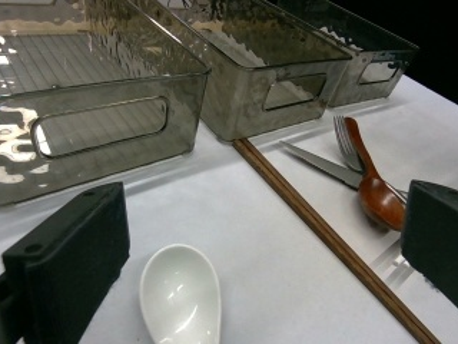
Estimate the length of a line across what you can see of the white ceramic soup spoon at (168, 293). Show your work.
Real size ≈ 4.3 cm
Edge pixels: (139, 293), (219, 293)
Apparent size = 219 - 139 = 80 px
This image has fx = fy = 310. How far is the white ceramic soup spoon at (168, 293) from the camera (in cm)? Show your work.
Depth = focal length × real size / apparent size = 310 × 4.3 / 80 = 16.7 cm
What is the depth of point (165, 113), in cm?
22.7
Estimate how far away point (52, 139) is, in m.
0.240
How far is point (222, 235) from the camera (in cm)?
21.5
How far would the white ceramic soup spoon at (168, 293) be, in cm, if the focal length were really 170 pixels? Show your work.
Depth = focal length × real size / apparent size = 170 × 4.3 / 80 = 9.1 cm
